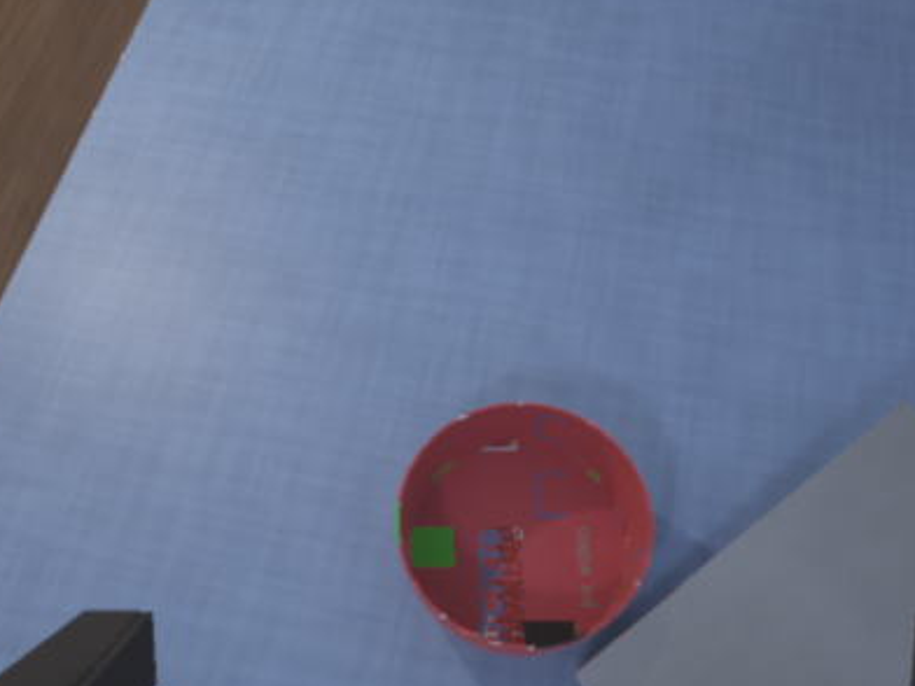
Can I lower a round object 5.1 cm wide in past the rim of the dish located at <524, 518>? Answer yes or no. yes
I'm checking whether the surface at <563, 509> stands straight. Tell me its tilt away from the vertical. 90 deg
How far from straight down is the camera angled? 29 deg
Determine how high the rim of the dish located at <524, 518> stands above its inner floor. 3.1 cm
